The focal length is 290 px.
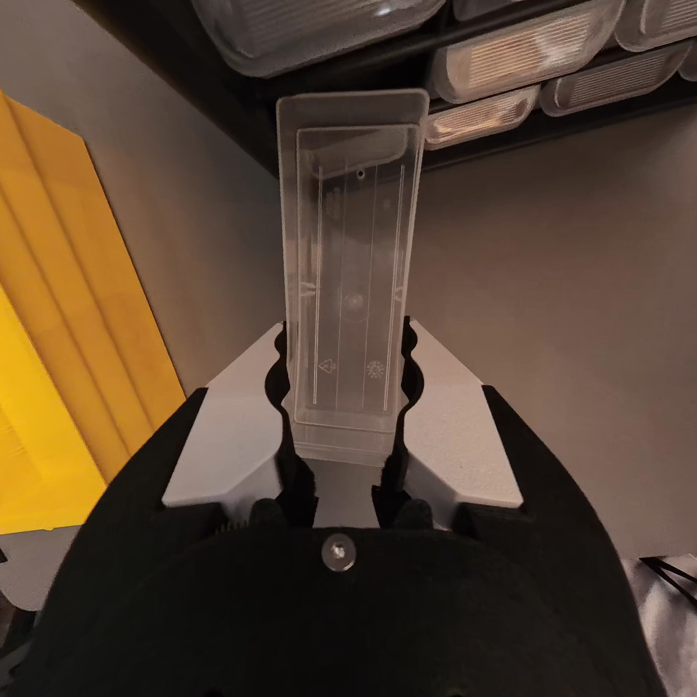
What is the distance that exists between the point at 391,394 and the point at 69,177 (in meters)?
0.243

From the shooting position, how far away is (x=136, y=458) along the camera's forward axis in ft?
0.233

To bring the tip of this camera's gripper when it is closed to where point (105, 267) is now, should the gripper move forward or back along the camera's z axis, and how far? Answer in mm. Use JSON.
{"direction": "forward", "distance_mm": 47}

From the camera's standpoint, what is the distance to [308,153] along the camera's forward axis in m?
0.120

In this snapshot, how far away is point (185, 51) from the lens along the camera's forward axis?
0.204 feet

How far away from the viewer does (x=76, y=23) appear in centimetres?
18.8

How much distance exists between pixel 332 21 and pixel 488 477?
0.107 meters

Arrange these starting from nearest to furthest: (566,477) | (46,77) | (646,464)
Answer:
1. (566,477)
2. (46,77)
3. (646,464)

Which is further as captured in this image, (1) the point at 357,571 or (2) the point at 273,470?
(2) the point at 273,470

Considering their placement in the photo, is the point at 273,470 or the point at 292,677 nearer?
the point at 292,677

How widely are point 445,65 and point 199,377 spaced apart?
0.254 m

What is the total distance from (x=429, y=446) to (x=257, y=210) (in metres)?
0.205

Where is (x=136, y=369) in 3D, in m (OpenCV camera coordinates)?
(-0.150, 0.014, 0.207)

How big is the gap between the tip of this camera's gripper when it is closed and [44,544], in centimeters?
44.5

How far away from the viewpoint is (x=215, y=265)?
0.225 metres

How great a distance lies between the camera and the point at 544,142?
186mm

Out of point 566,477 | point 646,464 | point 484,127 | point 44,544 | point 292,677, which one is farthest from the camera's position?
point 44,544

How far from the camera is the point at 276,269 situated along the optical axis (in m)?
0.222

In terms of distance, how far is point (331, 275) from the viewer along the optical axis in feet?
0.473

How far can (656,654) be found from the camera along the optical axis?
0.844 feet

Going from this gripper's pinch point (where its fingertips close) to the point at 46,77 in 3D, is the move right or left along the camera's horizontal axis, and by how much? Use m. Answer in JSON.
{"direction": "left", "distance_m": 0.204}

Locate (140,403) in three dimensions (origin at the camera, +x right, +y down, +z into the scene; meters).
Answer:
(-0.145, 0.038, 0.204)

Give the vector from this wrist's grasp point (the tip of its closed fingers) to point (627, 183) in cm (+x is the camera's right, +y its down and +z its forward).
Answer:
(18.0, -9.2, 3.6)

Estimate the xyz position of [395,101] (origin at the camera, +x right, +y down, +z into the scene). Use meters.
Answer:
(0.017, -0.087, 0.103)

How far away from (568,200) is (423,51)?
15.8 cm

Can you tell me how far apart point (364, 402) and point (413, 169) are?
10.9 centimetres

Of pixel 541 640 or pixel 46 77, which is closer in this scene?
pixel 541 640
